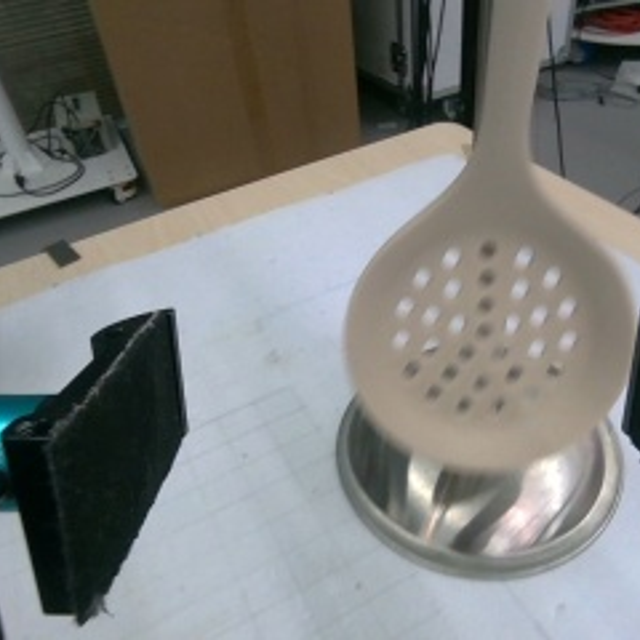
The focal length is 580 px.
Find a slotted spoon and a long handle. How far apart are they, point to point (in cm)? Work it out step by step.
Slotted spoon: at (492, 321), depth ≈ 22.0 cm
Long handle: at (508, 132), depth ≈ 18.9 cm
Difference in the image plane ≈ 6.2 cm
Depth difference = 22.0 - 18.9 = 3.1 cm
Distance = sqrt(difference in the image plane^2 + depth difference^2) = sqrt(6.2^2 + 3.1^2) = 6.9 cm
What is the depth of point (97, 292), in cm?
45.6
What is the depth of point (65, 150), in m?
2.09
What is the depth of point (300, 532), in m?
0.28
